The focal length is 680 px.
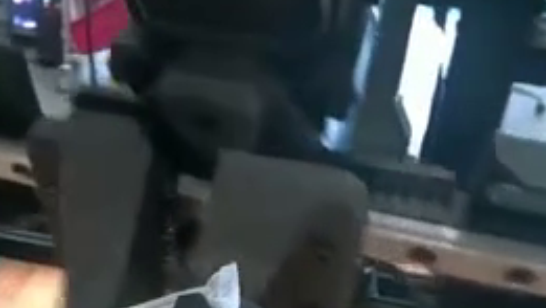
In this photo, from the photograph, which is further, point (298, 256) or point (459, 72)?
point (459, 72)

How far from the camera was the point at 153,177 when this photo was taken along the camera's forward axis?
0.498 ft

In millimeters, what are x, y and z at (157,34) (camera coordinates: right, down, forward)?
(-27, -28, 158)

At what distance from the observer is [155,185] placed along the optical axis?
15.2 cm

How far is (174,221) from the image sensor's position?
0.520 feet

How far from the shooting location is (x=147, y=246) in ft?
0.487

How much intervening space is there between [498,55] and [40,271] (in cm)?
62.4

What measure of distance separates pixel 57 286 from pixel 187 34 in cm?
43.5

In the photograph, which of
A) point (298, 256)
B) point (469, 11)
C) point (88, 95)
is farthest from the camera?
point (469, 11)

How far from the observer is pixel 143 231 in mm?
147

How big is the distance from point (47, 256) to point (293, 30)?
476 mm

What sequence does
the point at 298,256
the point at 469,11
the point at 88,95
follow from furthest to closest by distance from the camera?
1. the point at 469,11
2. the point at 88,95
3. the point at 298,256

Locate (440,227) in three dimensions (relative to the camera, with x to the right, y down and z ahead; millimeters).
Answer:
(35, 16, 151)

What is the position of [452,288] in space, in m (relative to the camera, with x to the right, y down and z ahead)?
(0.042, 0.032, 0.170)

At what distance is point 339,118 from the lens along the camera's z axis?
16.6 cm

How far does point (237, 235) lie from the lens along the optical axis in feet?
0.469

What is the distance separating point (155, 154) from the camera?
154mm

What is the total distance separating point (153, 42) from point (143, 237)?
4.6 centimetres

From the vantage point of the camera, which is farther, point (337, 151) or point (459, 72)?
point (459, 72)

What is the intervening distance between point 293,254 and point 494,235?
0.140 ft

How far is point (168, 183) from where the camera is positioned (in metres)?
0.158

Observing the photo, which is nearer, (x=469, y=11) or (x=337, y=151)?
(x=337, y=151)
